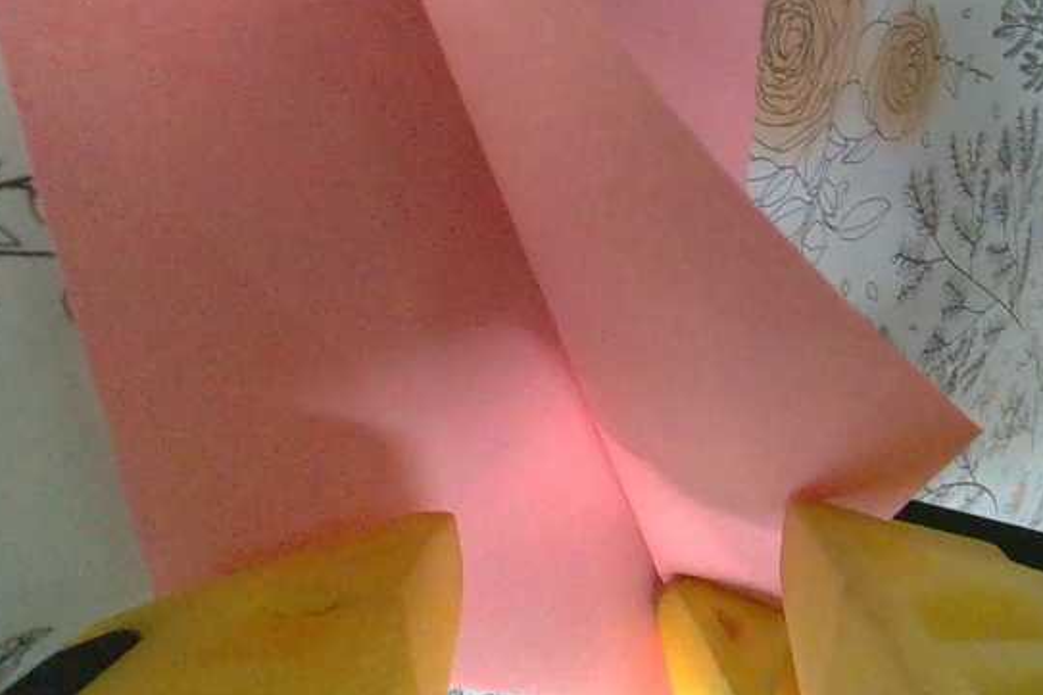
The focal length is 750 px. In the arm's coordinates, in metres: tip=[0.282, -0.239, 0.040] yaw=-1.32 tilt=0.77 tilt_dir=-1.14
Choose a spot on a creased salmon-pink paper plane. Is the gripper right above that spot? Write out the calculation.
Creased salmon-pink paper plane: pixel (385, 87)
Spot straight below the gripper: (511, 468)
Error right in the picture ≈ -0.013 m
Error up in the picture ≈ 0.056 m
Picture right, in the arm's axes = (cos(yaw), sin(yaw)) = (cos(-1.32), sin(-1.32)) = (0.248, -0.969)
Picture up, in the arm's axes = (-sin(yaw), cos(yaw)) = (0.969, 0.248)
Move = error right * picture right + error up * picture up = -0.013 * (0.248, -0.969) + 0.056 * (0.969, 0.248) = (0.051, 0.026) m
Goal = tip + move = (0.282, -0.239) + (0.051, 0.026) = (0.333, -0.213) m
Distance to move = sqrt(0.051^2 + 0.026^2) = 0.057 m
Lined up (within 0.02 m)? 0.057 >= 0.02, so no
